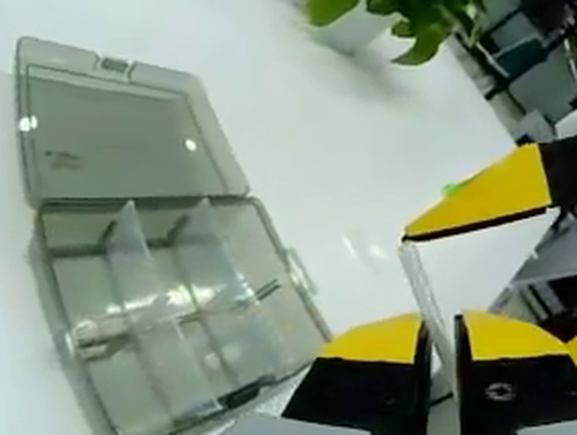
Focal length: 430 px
<question>Give me the range from the camera to pixel (537, 409). (in centimeters)</question>
<answer>About 6.1 centimeters from the camera.</answer>
<question>Tell me which of pixel (158, 156) and pixel (172, 9) sits nearer to the lens.</question>
<answer>Pretty sure it's pixel (158, 156).</answer>
<question>For this image, determine the depth of pixel (423, 127). (in centimeters)</question>
<answer>That's 80.8 centimeters.</answer>
<question>which is deeper pixel (357, 313) or pixel (162, 315)</question>
<answer>The farther one is pixel (357, 313).</answer>
<question>Please tell me the depth of pixel (233, 107) as seen from the camera. (in centimeters)</question>
<answer>Approximately 41.2 centimeters.</answer>
<question>For the log: distance between pixel (423, 127) and pixel (233, 107) in centimeters?</question>
<answer>Just about 51.6 centimeters.</answer>
<question>Q: distance between pixel (162, 315) and pixel (357, 313) in centimeters?</question>
<answer>~18.7 centimeters</answer>
<question>Distance between pixel (172, 9) and pixel (158, 156) please
(in centimeters)</question>
<answer>Roughly 21.7 centimeters in a straight line.</answer>
